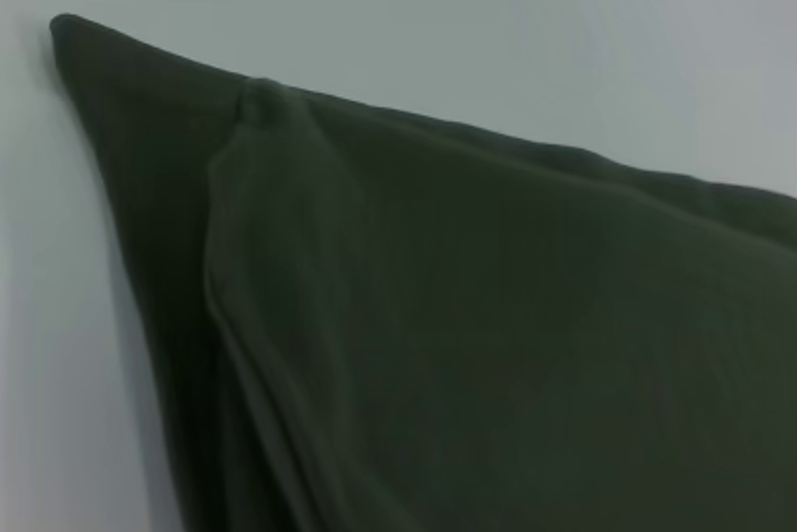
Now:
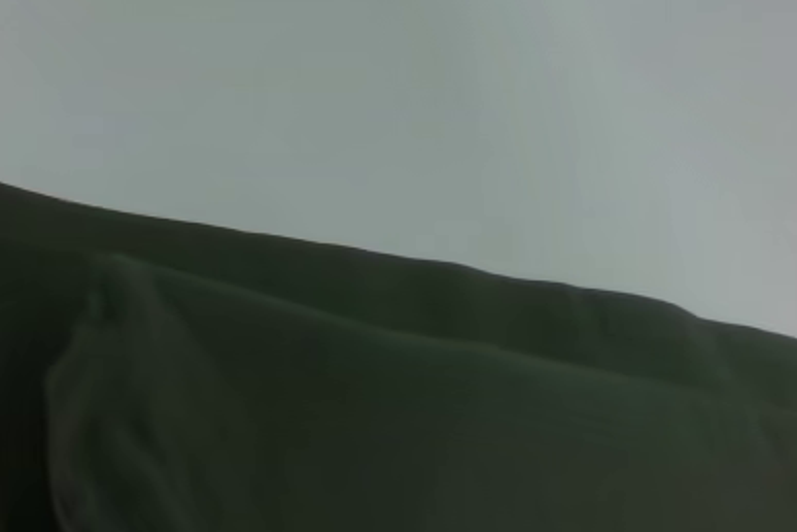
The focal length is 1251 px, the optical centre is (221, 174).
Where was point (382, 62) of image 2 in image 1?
[473, 1]
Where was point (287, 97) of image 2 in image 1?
[368, 25]
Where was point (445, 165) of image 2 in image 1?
[543, 104]
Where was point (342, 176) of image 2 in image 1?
[429, 104]
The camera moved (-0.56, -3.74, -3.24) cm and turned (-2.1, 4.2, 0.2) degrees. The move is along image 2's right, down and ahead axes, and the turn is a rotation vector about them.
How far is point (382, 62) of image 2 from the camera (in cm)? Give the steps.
In image 1: (473, 1)
Lens distortion: small
With the camera's turn undone = (473, 1) rotated by (2.1, -4.2, -0.2) degrees = (379, -44)
Shift in y = -44 - 62 = -106 px
Pixels from centre = -44 - 174 = -218 px
Depth = (focal length × move down - pixels from centre × move ahead) / shift = (1251 × (-3.74) - (-218) × (-3.24)) / (-106) = (-4678.74 - 706.32) / (-106) = -5385.06 / (-106) = 50.8 cm
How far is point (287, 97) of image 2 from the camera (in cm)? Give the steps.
In image 1: (368, 25)
Lens distortion: small
With the camera's turn undone = (368, 25) rotated by (2.1, -4.2, -0.2) degrees = (276, -21)
Shift in y = -21 - 97 = -118 px
Pixels from centre = -21 - 174 = -195 px
Depth = (focal length × move down - pixels from centre × move ahead) / shift = (1251 × (-3.74) - (-195) × (-3.24)) / (-118) = (-4678.74 - 631.8) / (-118) = -5310.54 / (-118) = 45.0 cm
